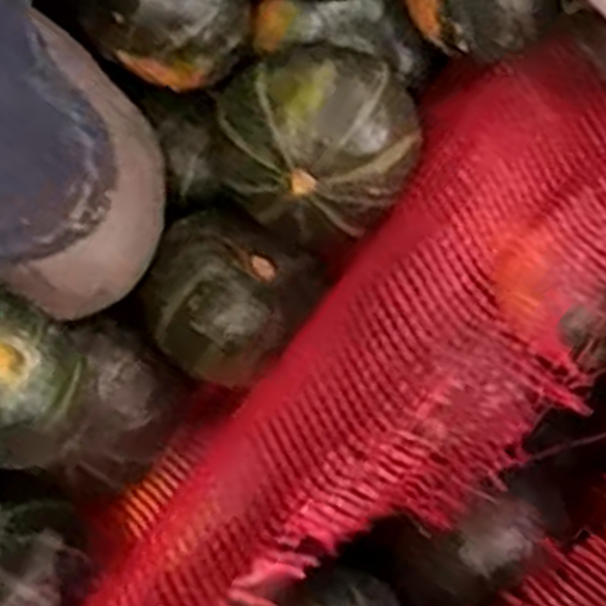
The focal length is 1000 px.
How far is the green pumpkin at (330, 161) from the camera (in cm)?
47.3
